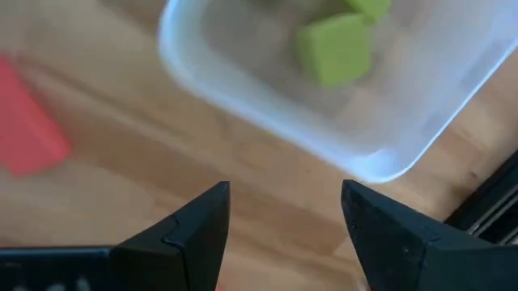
**Question:** Relative to the gripper, how far over to the left or right is the light green block at (333, 39)?
**Answer:** The left-right offset of the light green block at (333, 39) with respect to the end effector is 3 cm right.

**Question:** vertical gripper-frame offset to the light green block at (333, 39)?
**Answer:** In the eye-in-hand camera, the up/down gap between the gripper's aim and the light green block at (333, 39) is 6 cm up.

**Question:** how far in front of the tool tip is the light green block at (333, 39), along the approach
**Answer:** Only counting the approach direction, the light green block at (333, 39) is forward of the fingertip plane by 7 cm.

